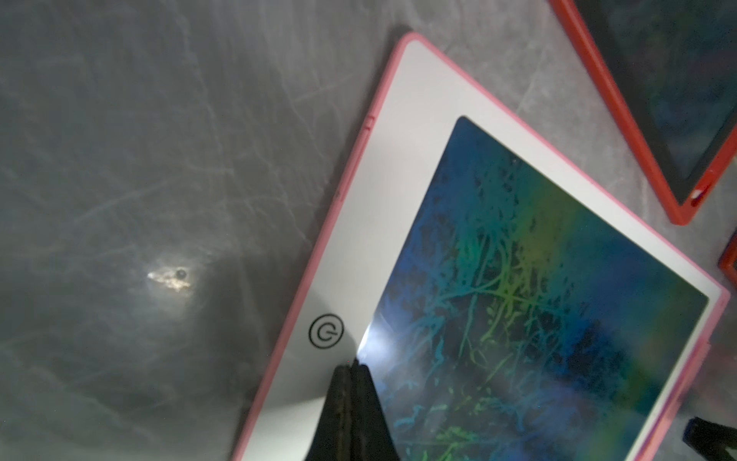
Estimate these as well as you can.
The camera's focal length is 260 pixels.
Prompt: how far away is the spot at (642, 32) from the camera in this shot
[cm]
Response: 10.9 cm

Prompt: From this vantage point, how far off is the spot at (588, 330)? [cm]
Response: 13.8 cm

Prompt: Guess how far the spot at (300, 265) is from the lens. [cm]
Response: 8.7 cm

